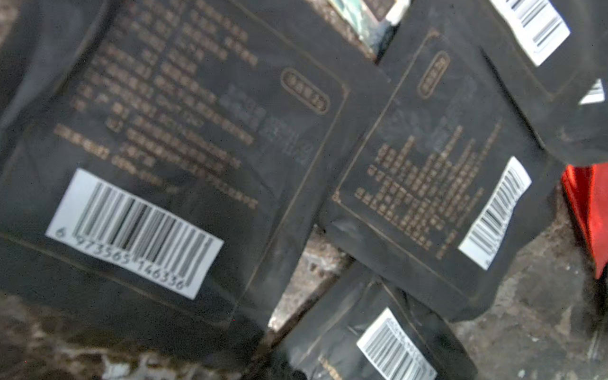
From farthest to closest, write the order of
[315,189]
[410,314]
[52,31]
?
[410,314] > [315,189] > [52,31]

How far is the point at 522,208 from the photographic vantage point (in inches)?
4.59

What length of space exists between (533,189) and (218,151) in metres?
0.111

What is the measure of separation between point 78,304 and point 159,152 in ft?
0.120

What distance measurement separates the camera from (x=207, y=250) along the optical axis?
3.07 inches

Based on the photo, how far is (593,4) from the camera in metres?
0.116

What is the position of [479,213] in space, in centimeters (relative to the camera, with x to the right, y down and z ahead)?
(5.8, 0.8, 10.8)

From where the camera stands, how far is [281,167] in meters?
0.083

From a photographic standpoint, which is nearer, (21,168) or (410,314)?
(21,168)

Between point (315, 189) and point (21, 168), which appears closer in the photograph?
point (21, 168)

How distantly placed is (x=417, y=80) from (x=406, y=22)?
1.5 centimetres

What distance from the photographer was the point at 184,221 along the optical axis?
0.246ft

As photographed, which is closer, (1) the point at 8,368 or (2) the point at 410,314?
(1) the point at 8,368

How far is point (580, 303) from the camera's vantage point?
0.164 meters

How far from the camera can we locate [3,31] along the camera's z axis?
0.195 ft

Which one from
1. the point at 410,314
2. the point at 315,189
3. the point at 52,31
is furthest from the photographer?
the point at 410,314

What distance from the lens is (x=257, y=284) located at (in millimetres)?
85

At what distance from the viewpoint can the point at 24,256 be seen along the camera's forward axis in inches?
2.47

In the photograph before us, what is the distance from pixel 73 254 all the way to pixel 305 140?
0.059 meters

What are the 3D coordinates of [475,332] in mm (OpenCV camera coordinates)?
(69, 55, 131)

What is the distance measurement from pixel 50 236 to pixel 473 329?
0.145 meters

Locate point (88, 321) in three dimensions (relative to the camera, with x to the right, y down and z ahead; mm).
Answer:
(-50, 28, 69)

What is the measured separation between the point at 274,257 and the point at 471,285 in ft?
0.240
